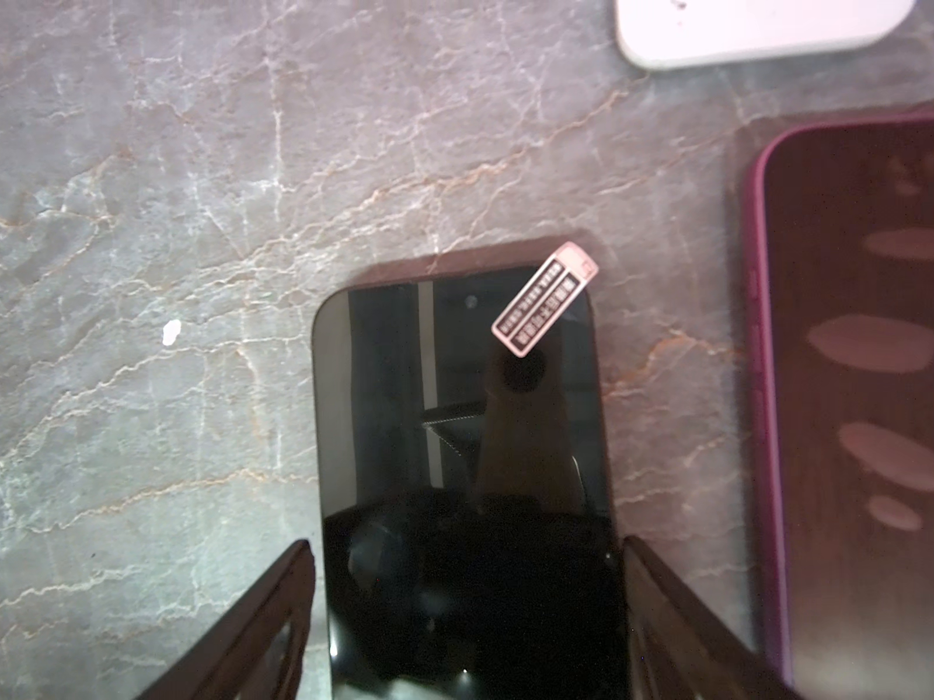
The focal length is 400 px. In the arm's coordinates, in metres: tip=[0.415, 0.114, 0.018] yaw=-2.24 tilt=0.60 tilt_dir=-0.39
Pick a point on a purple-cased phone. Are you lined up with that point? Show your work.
Purple-cased phone: pixel (905, 395)
Where the gripper would land if it went straight down: (454, 563)
Gap right in the image ≈ 0.097 m
Gap up in the image ≈ 0.037 m
Image right, in the arm's axes = (cos(yaw), sin(yaw)) = (cos(-2.24), sin(-2.24)) = (-0.620, -0.784)
Image up, in the arm's axes = (-sin(yaw), cos(yaw)) = (0.784, -0.620)
Move = gap right × image right + gap up × image up = 0.097 × (-0.620, -0.784) + 0.037 × (0.784, -0.620) = (-0.031, -0.099) m
New position = tip + move = (0.415, 0.114) + (-0.031, -0.099) = (0.384, 0.015) m
Distance to move = √((-0.031)² + (-0.099)²) = 0.104 m
Lined up (within 0.02 m)? 0.104 ≥ 0.02, so no
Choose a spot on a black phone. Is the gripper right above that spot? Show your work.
Black phone: pixel (452, 453)
Where the gripper would land if it went straight down: (454, 563)
Gap right in the image ≈ -0.001 m
Gap up in the image ≈ 0.024 m
Image right, in the arm's axes = (cos(yaw), sin(yaw)) = (cos(-2.24), sin(-2.24)) = (-0.620, -0.784)
Image up, in the arm's axes = (-sin(yaw), cos(yaw)) = (0.784, -0.620)
Move = gap right × image right + gap up × image up = -0.001 × (-0.620, -0.784) + 0.024 × (0.784, -0.620) = (0.019, -0.014) m
New position = tip + move = (0.415, 0.114) + (0.019, -0.014) = (0.434, 0.100) m
Distance to move = √(0.019² + (-0.014)²) = 0.024 m
Lined up (within 0.02 m)? 0.024 ≥ 0.02, so no
